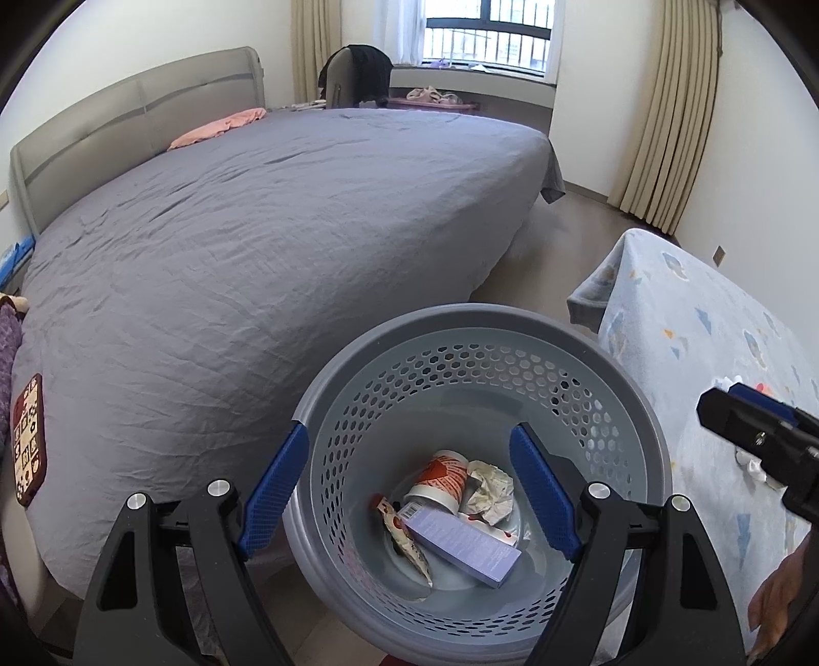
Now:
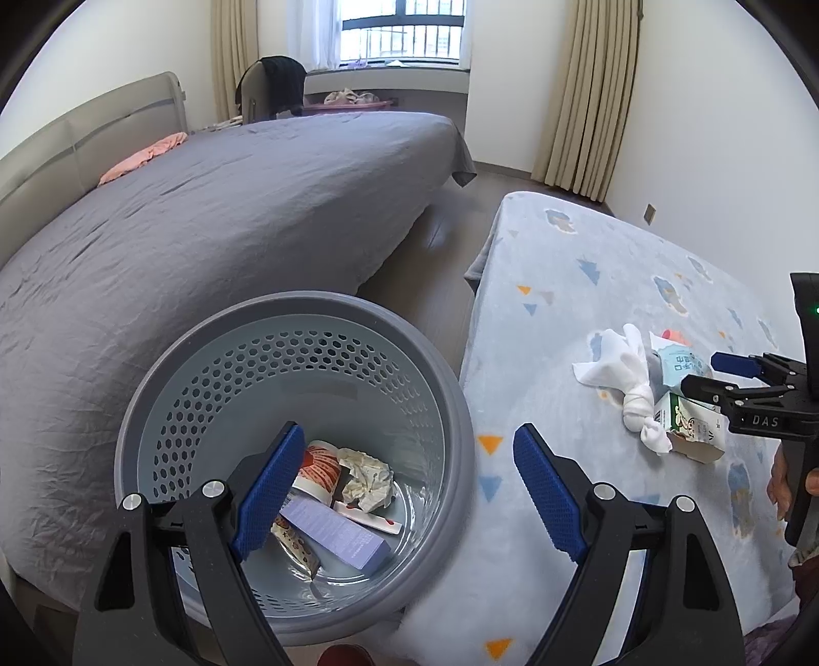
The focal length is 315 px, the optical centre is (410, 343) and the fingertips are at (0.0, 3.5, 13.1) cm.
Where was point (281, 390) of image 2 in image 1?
[440, 400]
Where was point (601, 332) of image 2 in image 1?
[719, 379]
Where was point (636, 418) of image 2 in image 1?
[745, 454]
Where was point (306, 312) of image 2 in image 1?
[503, 327]
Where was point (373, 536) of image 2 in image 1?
[511, 550]
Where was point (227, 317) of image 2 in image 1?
[421, 321]
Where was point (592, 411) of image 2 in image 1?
[719, 446]
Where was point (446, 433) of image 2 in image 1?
[649, 458]
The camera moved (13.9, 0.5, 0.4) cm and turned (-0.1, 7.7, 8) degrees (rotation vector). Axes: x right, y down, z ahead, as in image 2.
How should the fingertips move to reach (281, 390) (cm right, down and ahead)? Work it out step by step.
Same point in image 1: (440, 400)
Lens distortion: too large to triangulate
Depth by eye ≈ 32.2 cm
Right of the camera ≈ -14.1 cm
Down from the camera ≈ 5.1 cm
From the fingertips = (right, down, depth) - fingertips = (-14.1, 5.1, 32.2) - (0.0, 3.5, 13.1) = (-14.1, 1.6, 19.1) cm
Would the fingertips close on that exact spot? no
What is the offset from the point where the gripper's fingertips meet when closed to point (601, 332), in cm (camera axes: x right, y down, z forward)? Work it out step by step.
Same point in image 1: (719, 379)
Lens distortion: too large to triangulate
Depth by eye ≈ 27.2 cm
Right of the camera ≈ 19.0 cm
Down from the camera ≈ -1.1 cm
From the fingertips = (right, down, depth) - fingertips = (19.0, -1.1, 27.2) - (0.0, 3.5, 13.1) = (19.0, -4.6, 14.1) cm
Would the fingertips close on that exact spot? no
